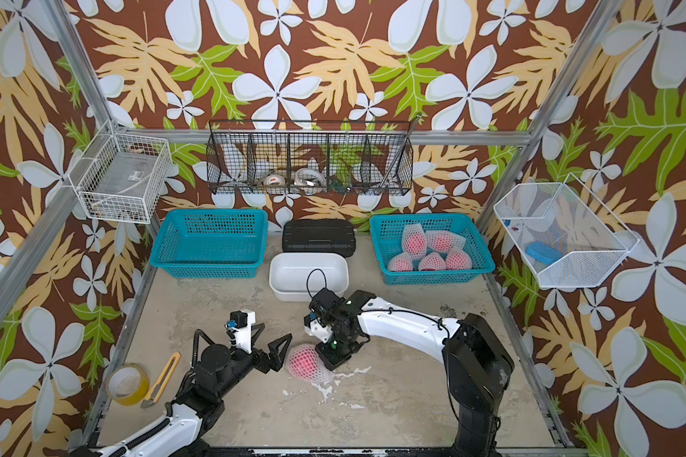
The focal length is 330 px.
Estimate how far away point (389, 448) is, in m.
0.784
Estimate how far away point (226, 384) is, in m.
0.684
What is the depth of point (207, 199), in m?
1.155
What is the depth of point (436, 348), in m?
0.517
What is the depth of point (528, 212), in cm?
98.8
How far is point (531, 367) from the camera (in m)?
0.966
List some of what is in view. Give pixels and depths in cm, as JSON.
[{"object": "netted apple", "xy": [440, 240], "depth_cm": 112.5}, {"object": "yellow tape roll", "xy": [128, 384], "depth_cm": 88.0}, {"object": "yellow box cutter", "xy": [157, 392], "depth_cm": 85.7}, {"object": "tape roll in wire basket", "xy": [273, 179], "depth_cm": 98.1}, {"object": "white item in wire basket", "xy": [304, 177], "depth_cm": 101.0}, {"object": "black plastic case", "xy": [298, 234], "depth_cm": 115.7}]
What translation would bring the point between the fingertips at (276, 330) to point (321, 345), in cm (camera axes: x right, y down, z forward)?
10.8, 3.1, -2.0
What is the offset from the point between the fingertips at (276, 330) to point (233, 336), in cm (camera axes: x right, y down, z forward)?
-8.4, -0.7, -10.6
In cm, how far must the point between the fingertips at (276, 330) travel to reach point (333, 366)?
15.9
